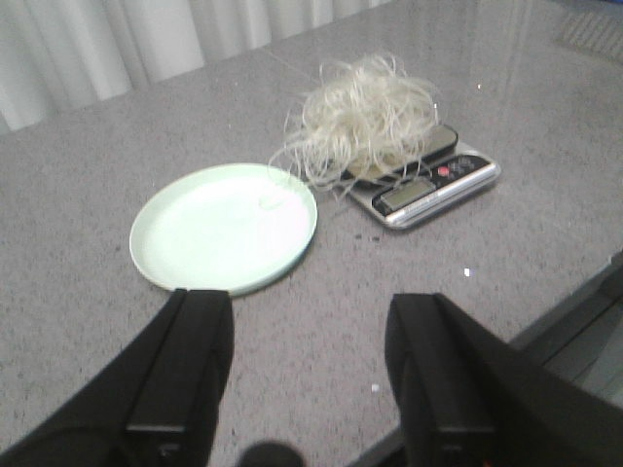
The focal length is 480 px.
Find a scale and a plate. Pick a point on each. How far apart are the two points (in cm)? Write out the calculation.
Scale: pixel (429, 185), depth ≈ 48.0 cm
Plate: pixel (224, 228), depth ≈ 48.0 cm
Gap across the image ≈ 21.1 cm
Depth gap = 48.0 - 48.0 = 0.0 cm
Straight-line distance = √(gap across the image² + depth gap²) = √(21.1² + 0.0²) = 21.1 cm
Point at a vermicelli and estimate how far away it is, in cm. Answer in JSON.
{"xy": [365, 118], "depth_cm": 46.0}
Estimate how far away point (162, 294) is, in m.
0.43
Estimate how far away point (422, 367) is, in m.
0.09
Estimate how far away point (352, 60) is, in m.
0.75
